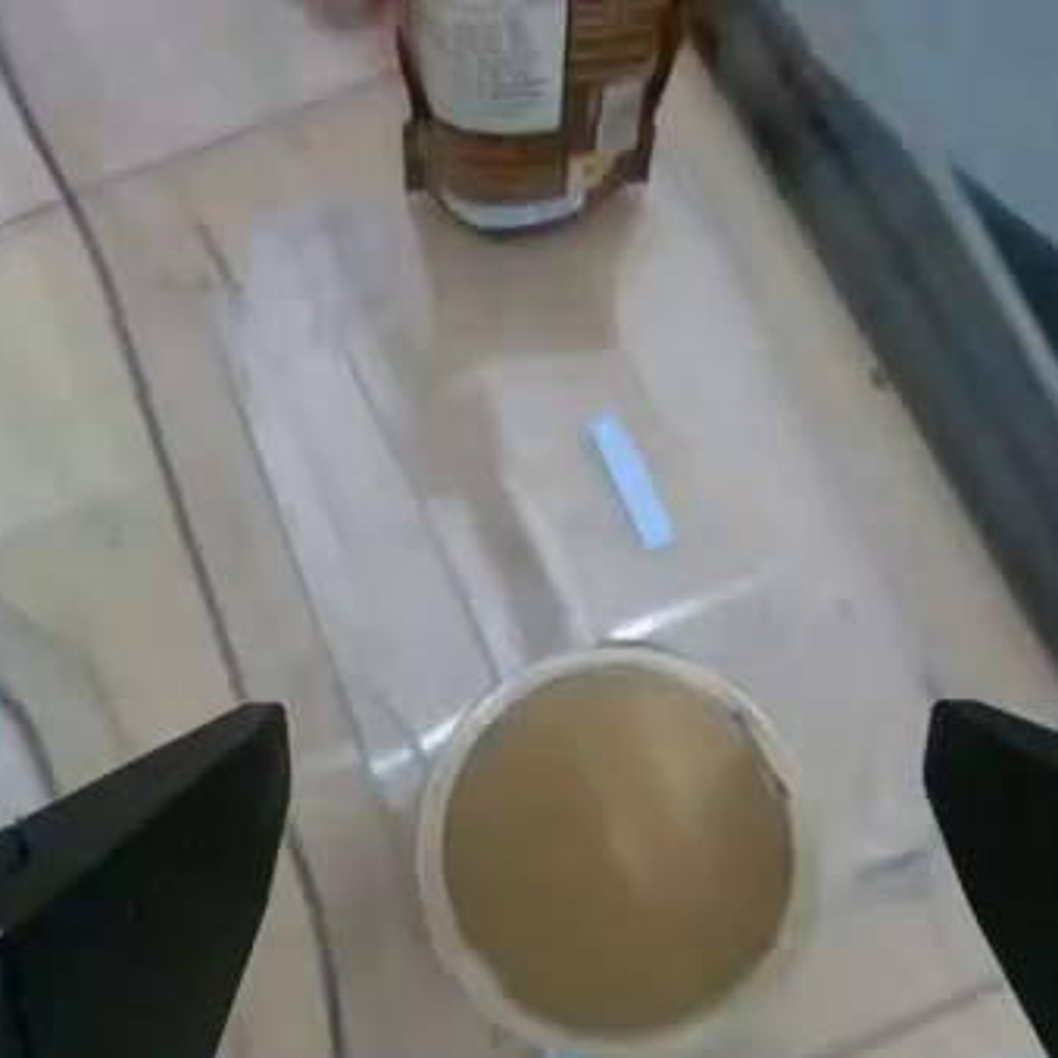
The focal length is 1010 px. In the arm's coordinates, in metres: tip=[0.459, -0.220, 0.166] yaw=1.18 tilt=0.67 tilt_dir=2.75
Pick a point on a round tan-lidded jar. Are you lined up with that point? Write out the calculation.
Round tan-lidded jar: at (616, 853)
Going straight down, the gripper lands at: (578, 780)
Error right in the image ≈ 0.006 m
Error up in the image ≈ -0.009 m
Image right, in the arm's axes = (cos(yaw), sin(yaw)) = (cos(1.18), sin(1.18)) = (0.381, 0.925)
Image up, in the arm's axes = (-sin(yaw), cos(yaw)) = (-0.925, 0.381)
Move = error right * image right + error up * image up = 0.006 * (0.381, 0.925) + (-0.009) * (-0.925, 0.381) = (0.011, 0.002) m
Target = tip + move = (0.459, -0.220) + (0.011, 0.002) = (0.470, -0.218) m
Distance to move = sqrt(0.011^2 + 0.002^2) = 0.011 m
Lined up (within 0.02 m)? 0.011 < 0.02, so yes
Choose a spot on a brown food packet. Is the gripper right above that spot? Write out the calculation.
Brown food packet: at (535, 73)
Going straight down, the gripper lands at: (578, 780)
Error right in the image ≈ -0.004 m
Error up in the image ≈ 0.168 m
Image right, in the arm's axes = (cos(yaw), sin(yaw)) = (cos(1.18), sin(1.18)) = (0.381, 0.925)
Image up, in the arm's axes = (-sin(yaw), cos(yaw)) = (-0.925, 0.381)
Move = error right * image right + error up * image up = -0.004 * (0.381, 0.925) + 0.168 * (-0.925, 0.381) = (-0.157, 0.060) m
Target = tip + move = (0.459, -0.220) + (-0.157, 0.060) = (0.302, -0.160) m
Distance to move = sqrt((-0.157)^2 + 0.060^2) = 0.168 m
Lined up (within 0.02 m)? 0.168 >= 0.02, so no
